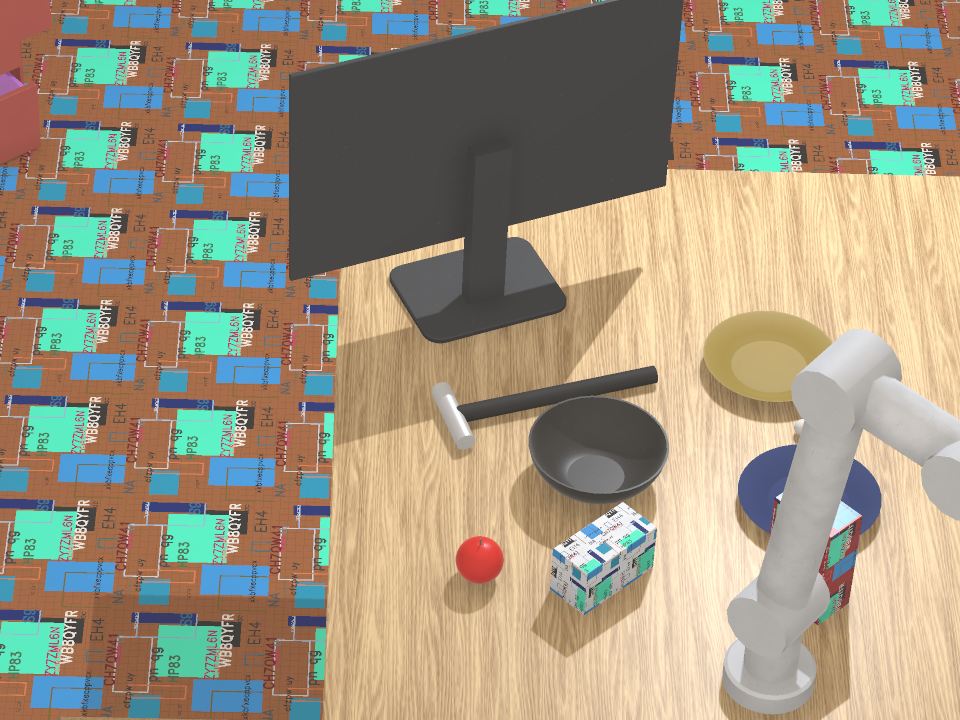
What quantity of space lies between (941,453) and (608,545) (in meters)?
0.650

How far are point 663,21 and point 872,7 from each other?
6.671 feet

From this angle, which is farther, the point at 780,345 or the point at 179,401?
the point at 179,401

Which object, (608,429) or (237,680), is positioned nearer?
(608,429)

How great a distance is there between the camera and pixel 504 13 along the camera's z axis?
21.622 feet

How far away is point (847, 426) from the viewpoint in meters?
3.934

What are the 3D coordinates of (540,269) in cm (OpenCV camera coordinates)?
(8.7, -13.0, 492.1)

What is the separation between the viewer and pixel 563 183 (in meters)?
4.818

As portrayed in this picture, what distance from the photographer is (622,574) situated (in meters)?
4.452

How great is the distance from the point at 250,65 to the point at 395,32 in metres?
0.294

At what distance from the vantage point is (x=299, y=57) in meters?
6.464

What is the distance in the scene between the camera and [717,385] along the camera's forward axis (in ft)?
15.647

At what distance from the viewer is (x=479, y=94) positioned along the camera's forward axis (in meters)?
4.641

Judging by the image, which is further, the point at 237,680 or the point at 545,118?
the point at 237,680

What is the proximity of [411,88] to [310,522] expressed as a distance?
117.4cm

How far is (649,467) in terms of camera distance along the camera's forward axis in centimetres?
461.1

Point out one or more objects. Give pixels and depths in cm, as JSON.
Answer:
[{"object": "monitor", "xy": [479, 153], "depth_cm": 468.2}, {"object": "hammer", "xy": [529, 400], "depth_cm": 470.1}]

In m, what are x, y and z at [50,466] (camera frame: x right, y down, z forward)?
(-0.706, 0.175, 5.631)
